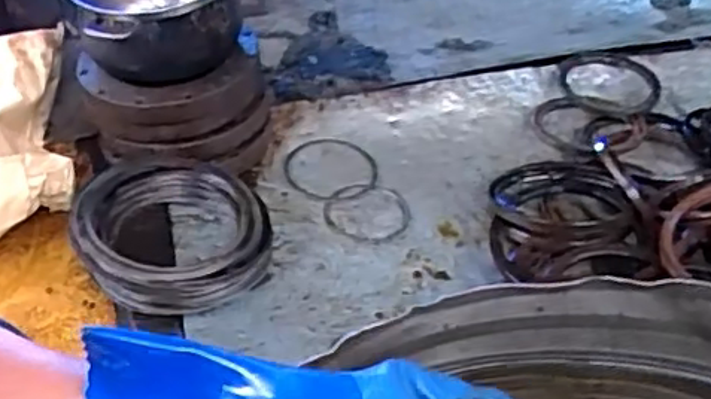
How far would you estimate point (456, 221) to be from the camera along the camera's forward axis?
1.092 meters

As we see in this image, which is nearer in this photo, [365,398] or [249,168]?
[365,398]

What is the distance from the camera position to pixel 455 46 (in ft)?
4.594

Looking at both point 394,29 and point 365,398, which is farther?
point 394,29

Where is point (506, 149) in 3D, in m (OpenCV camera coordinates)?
(0.213, -0.071, 1.213)

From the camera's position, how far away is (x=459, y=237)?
1.075m

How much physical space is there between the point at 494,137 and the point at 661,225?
0.956 feet

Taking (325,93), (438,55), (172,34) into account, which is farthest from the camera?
(438,55)

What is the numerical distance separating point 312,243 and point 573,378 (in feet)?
1.570

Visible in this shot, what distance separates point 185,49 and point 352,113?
0.294 m

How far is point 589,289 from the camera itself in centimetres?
54.0

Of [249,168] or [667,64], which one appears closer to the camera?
[249,168]

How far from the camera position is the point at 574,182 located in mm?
1104

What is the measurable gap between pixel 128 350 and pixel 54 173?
74.4cm

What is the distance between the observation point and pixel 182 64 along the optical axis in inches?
39.81

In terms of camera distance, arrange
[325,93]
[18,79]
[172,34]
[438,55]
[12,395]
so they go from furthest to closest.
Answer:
[438,55] > [325,93] > [18,79] > [172,34] > [12,395]

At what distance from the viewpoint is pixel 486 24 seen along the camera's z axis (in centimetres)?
151.1

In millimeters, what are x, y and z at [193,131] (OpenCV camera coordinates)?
(-202, -84, 1014)

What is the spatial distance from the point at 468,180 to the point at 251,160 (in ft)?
0.996

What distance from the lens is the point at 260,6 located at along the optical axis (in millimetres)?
1420

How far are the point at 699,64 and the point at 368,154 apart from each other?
60.3 centimetres

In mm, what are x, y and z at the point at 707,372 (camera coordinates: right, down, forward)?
(235, 117, 582)

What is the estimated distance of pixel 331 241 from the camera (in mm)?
1033
